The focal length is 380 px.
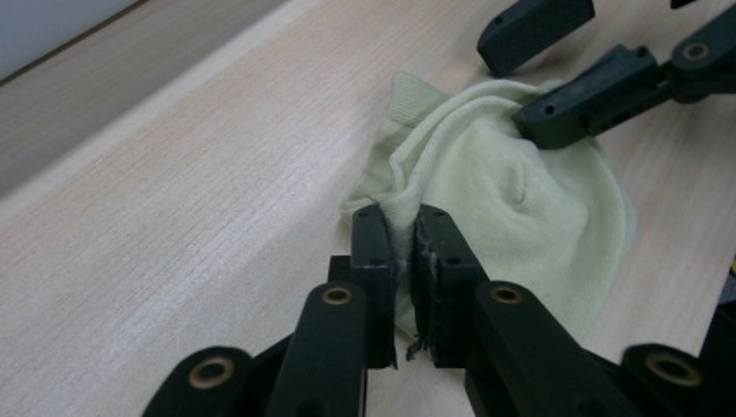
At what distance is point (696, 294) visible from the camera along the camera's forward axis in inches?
5.37

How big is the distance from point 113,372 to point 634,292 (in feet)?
0.550

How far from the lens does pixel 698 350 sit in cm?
13.0

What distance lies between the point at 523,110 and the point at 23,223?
151mm

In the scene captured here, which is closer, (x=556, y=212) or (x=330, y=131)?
(x=556, y=212)

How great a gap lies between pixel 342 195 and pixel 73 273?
8.2cm

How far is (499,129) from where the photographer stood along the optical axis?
11.8 cm

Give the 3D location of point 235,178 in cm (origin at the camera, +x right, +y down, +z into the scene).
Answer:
(-4.4, -1.0, 12.5)

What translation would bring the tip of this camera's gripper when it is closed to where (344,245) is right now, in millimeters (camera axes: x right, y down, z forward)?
(-17, 4, 8)

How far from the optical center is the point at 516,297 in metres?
0.066

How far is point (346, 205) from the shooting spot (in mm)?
124

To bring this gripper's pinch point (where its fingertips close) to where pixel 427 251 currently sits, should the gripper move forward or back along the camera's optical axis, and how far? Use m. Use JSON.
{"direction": "back", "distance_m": 0.031}

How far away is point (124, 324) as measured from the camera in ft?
0.347

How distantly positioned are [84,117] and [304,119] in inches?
2.83

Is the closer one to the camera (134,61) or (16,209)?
(16,209)

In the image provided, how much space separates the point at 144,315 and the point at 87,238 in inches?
1.16

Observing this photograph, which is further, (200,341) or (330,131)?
(330,131)

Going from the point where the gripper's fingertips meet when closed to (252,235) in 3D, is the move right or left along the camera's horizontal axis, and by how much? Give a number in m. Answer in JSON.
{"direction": "left", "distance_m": 0.046}

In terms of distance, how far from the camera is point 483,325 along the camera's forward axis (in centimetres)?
6.3

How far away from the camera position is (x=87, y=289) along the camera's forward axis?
0.107m

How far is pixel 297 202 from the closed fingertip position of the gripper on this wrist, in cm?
3.6

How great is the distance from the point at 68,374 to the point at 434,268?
101mm

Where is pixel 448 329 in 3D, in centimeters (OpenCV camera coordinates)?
(1.6, 2.4, 7.5)

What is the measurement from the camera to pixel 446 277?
0.238 feet

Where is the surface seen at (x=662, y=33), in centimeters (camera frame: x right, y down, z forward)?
(14.4, -8.6, 18.3)
